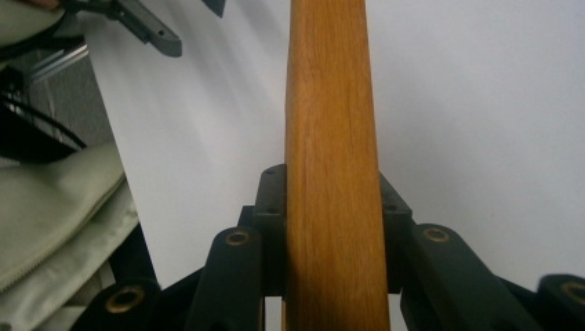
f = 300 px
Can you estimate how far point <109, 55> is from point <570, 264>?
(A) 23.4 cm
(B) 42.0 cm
B
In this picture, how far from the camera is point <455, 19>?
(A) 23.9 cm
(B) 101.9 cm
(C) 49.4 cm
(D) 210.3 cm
A
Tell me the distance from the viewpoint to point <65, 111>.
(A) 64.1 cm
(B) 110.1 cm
B
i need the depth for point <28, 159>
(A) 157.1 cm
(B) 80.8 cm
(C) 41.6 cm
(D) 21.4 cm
C
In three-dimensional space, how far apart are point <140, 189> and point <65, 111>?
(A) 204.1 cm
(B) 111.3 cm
B
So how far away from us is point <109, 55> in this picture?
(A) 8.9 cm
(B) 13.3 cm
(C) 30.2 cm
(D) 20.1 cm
C
